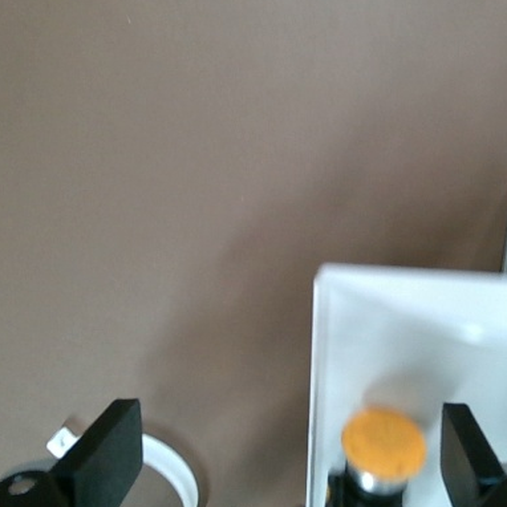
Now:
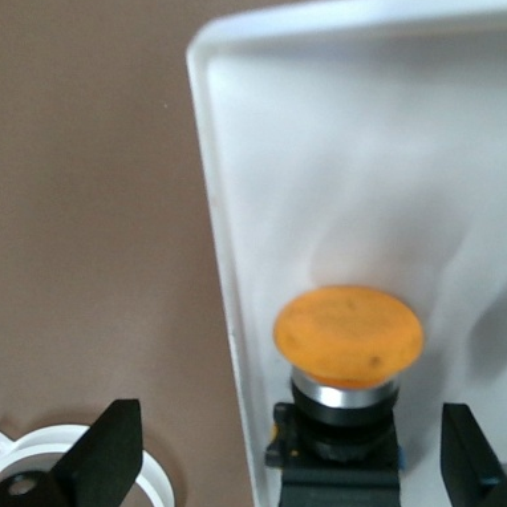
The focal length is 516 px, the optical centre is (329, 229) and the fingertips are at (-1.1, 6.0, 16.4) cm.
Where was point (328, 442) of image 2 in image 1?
[363, 505]
